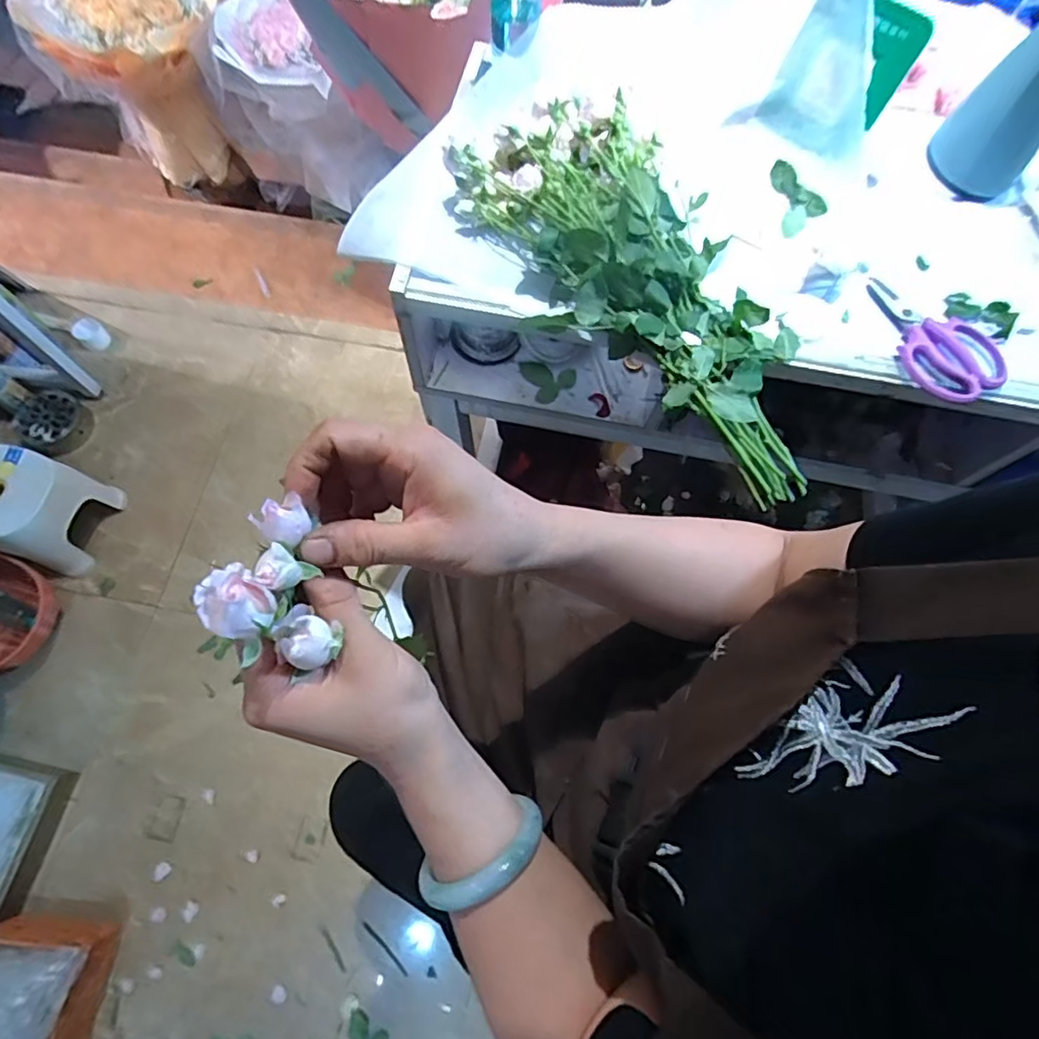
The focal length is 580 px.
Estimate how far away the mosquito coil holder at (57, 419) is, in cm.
134.4
